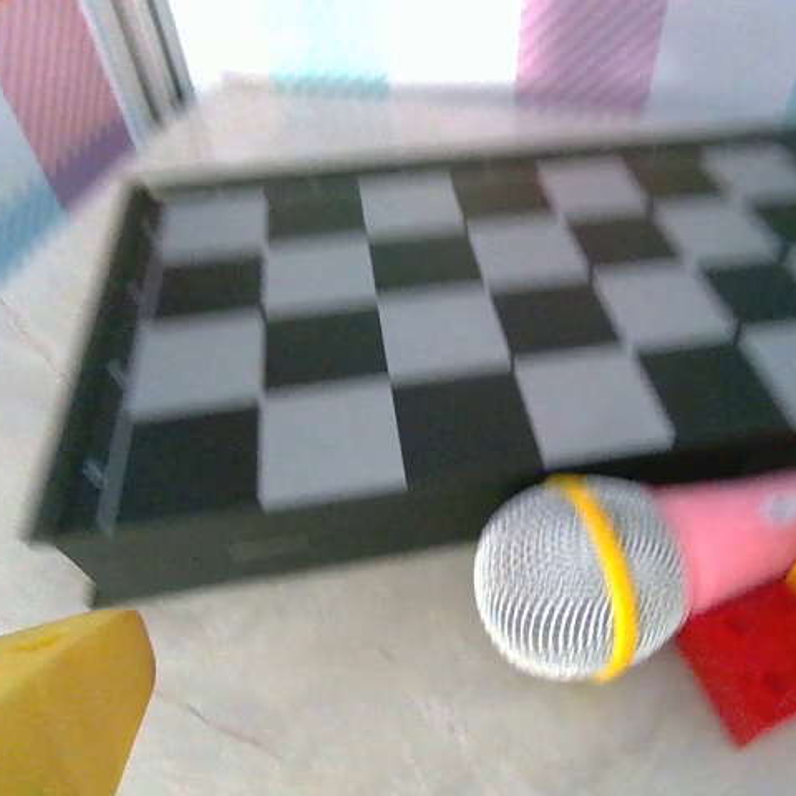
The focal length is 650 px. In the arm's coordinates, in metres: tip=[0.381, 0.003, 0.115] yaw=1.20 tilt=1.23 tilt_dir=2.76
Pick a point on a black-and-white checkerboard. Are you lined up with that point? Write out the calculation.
Black-and-white checkerboard: at (448, 332)
Going straight down, the gripper lands at: (466, 766)
Offset right in the picture ~ -0.007 m
Offset up in the picture ~ 0.131 m
Picture right, in the arm's axes = (cos(yaw), sin(yaw)) = (cos(1.20), sin(1.20)) = (0.362, 0.932)
Picture up, in the arm's axes = (-sin(yaw), cos(yaw)) = (-0.932, 0.362)
Move = offset right * picture right + offset up * picture up = -0.007 * (0.362, 0.932) + 0.131 * (-0.932, 0.362) = (-0.125, 0.041) m
Goal = tip + move = (0.381, 0.003) + (-0.125, 0.041) = (0.256, 0.044) m
Distance to move = sqrt((-0.125)**2 + 0.041**2) = 0.132 m
Lined up (within 0.02 m)? 0.132 >= 0.02, so no
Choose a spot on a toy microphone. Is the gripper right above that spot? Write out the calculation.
Toy microphone: at (680, 556)
Going straight down, the gripper lands at: (466, 766)
Offset right in the picture ~ 0.054 m
Offset up in the picture ~ 0.047 m
Picture right, in the arm's axes = (cos(yaw), sin(yaw)) = (cos(1.20), sin(1.20)) = (0.362, 0.932)
Picture up, in the arm's axes = (-sin(yaw), cos(yaw)) = (-0.932, 0.362)
Move = offset right * picture right + offset up * picture up = 0.054 * (0.362, 0.932) + 0.047 * (-0.932, 0.362) = (-0.024, 0.067) m
Goal = tip + move = (0.381, 0.003) + (-0.024, 0.067) = (0.357, 0.070) m
Distance to move = sqrt((-0.024)**2 + 0.067**2) = 0.071 m
Lined up (within 0.02 m)? 0.071 >= 0.02, so no
